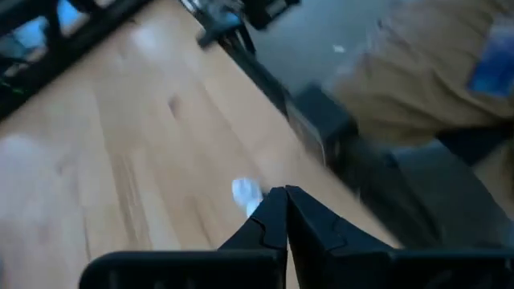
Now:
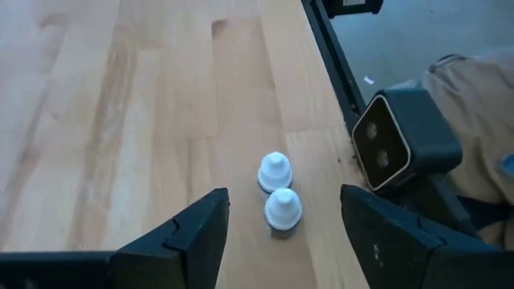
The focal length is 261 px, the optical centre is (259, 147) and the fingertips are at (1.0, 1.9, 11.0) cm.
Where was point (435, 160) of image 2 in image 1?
[339, 132]
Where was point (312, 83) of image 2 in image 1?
[257, 109]
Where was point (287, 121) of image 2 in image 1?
[250, 146]
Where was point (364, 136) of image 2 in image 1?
[300, 134]
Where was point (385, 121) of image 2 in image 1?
[299, 122]
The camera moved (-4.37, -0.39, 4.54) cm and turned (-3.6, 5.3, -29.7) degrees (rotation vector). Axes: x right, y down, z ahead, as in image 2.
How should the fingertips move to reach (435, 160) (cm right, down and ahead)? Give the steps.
Same point in image 1: (339, 132)
Lens distortion: small
Corrected for the turn = (339, 132) rotated by (3.6, -5.3, 29.7) degrees = (315, 151)
Shift in x = 315 − 435 = -120 px
Pixels from centre = 315 − 259 = 56 px
Depth = (focal length × move right − pixels from centre × move ahead) ÷ shift = (261 × (-4.37) − 56 × 4.54) ÷ (-120) = (-1140.57 − 254.24) ÷ (-120) = -1394.81 ÷ (-120) = 11.6 cm
Right of the camera = (x − centre x) × depth ÷ focal length = (435 − 259) × 11.6 ÷ 261 = 7.8 cm
Down from the camera = (y − centre y) × depth ÷ focal length = (160 − 147) × 11.6 ÷ 261 = 0.6 cm
From the fingertips = (right, down, depth) − fingertips = (7.8, 0.6, 11.6) − (1.0, 1.9, 11.0) = (6.8, -1.3, 0.6) cm
Is that point where the fingertips would close? no
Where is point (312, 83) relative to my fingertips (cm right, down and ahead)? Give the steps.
Same point in image 1: (257, 109)
Lens distortion: small
Corrected for the turn = (257, 109) rotated by (3.6, -5.3, 29.7) degrees = (257, 91)
Shift in x = 257 − 312 = -55 px
Pixels from centre = 257 − 259 = -2 px
Depth = (focal length × move right − pixels from centre × move ahead) ÷ shift = (261 × (-4.37) − (-2) × 4.54) ÷ (-55) = (-1140.57 − (-9.08)) ÷ (-55) = -1131.49 ÷ (-55) = 20.6 cm
Right of the camera = (x − centre x) × depth ÷ focal length = (312 − 259) × 20.6 ÷ 261 = 4.2 cm
Down from the camera = (y − centre y) × depth ÷ focal length = (83 − 147) × 20.6 ÷ 261 = -5.1 cm
From the fingertips = (right, down, depth) − fingertips = (4.2, -5.1, 20.6) − (1.0, 1.9, 11.0) = (3.2, -7.0, 9.6) cm
Is that point where the fingertips would close? no
